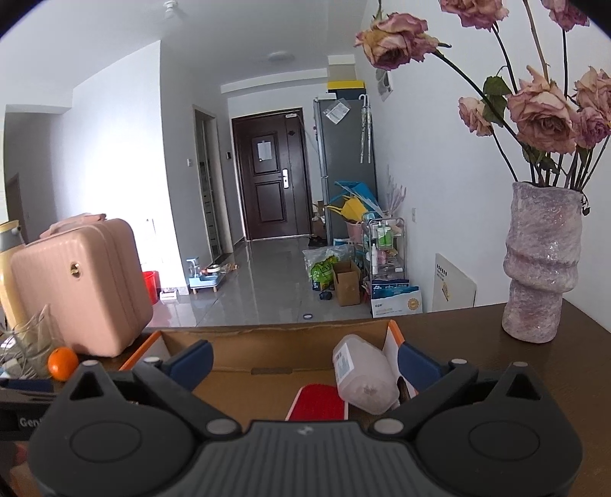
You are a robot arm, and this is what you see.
Prompt: Estimate the distance from the camera to the box at (267, 332). Give it in m. Round it.
Response: 0.4 metres

Prompt: What is the distance between the camera and the bottle at (363, 378), in m? Round it.
Response: 0.3 metres

Prompt: what is the distance from camera to the surface at (358, 304) minus the distance to the mauve vase at (539, 263)
Give it in m. Round it.
Response: 1.9 metres

Prompt: Which object, the surface at (422, 311) or the surface at (286, 338), has more distance to the camera?
Response: the surface at (422, 311)

Prompt: Which of the surface at (251, 158) and the surface at (289, 80) is at the greater distance from the camera?
Response: the surface at (251, 158)

